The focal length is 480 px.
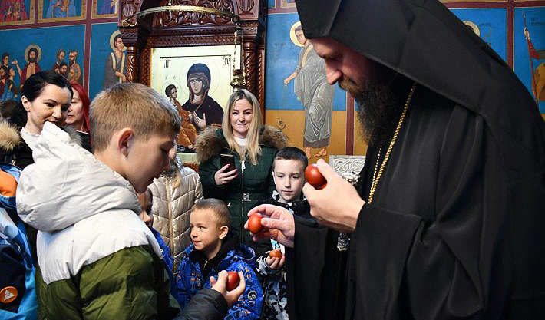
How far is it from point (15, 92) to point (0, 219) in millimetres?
7173

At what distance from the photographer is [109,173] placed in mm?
1472

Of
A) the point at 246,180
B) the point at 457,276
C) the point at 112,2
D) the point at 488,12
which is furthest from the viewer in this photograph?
the point at 112,2

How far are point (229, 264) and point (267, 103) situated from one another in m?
4.45

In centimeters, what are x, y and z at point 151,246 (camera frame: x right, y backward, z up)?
(-37, -146, -26)

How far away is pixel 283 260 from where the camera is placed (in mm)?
3023

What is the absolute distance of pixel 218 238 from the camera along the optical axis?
125 inches

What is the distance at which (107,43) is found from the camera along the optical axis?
7.97 m

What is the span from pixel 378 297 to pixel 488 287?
0.99 ft

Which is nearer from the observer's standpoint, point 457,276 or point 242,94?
point 457,276

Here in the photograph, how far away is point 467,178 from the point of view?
4.29 ft

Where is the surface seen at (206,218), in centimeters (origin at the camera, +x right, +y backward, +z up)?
(-43, -317, -38)

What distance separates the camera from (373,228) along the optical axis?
142cm

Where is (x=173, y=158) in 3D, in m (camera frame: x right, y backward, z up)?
(-0.78, -3.77, 0.01)

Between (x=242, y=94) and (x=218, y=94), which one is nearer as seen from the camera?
(x=242, y=94)

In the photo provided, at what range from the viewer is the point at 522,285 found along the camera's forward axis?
4.28 feet

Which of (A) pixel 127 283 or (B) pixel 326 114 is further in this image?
(B) pixel 326 114

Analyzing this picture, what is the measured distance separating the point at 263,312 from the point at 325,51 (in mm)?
2284

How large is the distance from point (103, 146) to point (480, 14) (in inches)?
256

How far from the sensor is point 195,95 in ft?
24.1

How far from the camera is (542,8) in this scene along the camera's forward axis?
6598mm

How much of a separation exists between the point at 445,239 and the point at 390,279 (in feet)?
0.64

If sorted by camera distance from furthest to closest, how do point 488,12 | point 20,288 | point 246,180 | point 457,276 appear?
1. point 488,12
2. point 246,180
3. point 20,288
4. point 457,276
